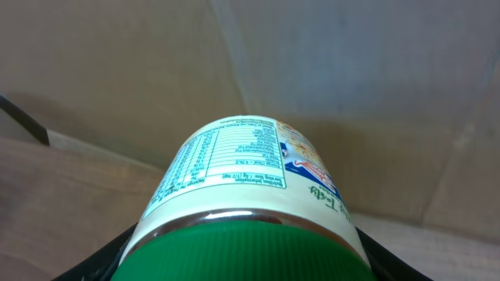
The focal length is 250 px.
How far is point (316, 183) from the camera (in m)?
0.075
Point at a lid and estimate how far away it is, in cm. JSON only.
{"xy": [242, 250], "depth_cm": 4.8}
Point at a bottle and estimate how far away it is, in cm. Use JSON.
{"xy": [245, 221], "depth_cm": 5.5}
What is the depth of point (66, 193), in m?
0.399
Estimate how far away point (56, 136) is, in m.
0.569
